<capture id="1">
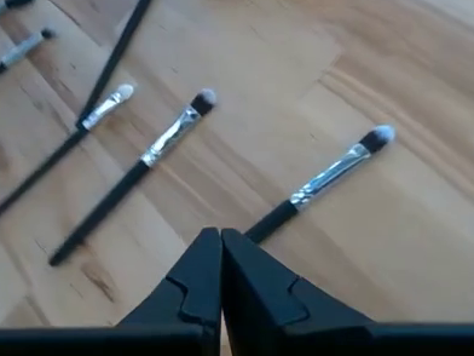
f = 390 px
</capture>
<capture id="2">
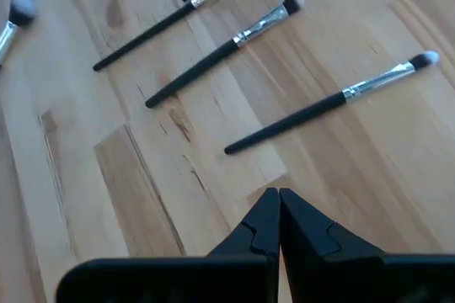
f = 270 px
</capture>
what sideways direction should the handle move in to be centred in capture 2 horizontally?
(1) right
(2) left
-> 2
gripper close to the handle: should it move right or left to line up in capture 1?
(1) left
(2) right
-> 1
